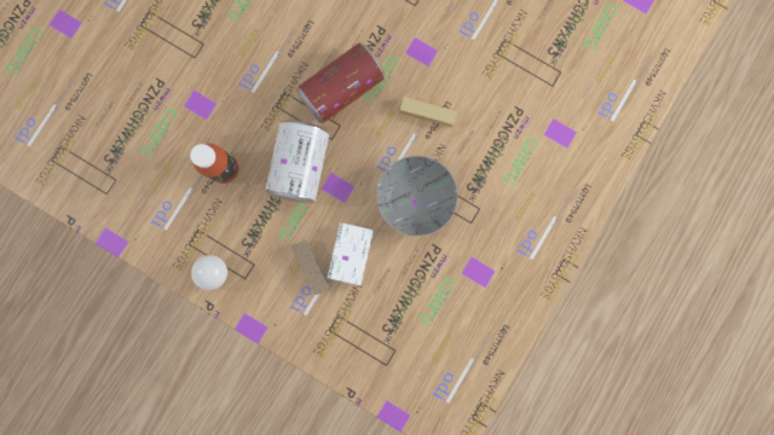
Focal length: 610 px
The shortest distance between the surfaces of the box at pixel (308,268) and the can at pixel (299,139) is 5.4 cm.
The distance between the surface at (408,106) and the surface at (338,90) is 11.3 cm.
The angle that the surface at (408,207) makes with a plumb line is 90°.
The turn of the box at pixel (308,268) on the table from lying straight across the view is 63°.
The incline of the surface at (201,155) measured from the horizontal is 0°.
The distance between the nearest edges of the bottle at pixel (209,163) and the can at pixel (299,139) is 5.5 cm.
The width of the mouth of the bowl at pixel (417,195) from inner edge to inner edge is 11.7 cm.
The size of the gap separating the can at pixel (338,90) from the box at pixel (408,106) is 3.8 cm.
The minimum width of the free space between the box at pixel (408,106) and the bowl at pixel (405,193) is 6.5 cm.
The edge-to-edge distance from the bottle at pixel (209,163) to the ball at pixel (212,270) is 11.1 cm.
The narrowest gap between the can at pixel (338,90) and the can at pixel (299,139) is 1.2 cm.
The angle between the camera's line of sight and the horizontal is 85°.
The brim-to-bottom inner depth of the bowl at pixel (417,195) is 3.6 cm.
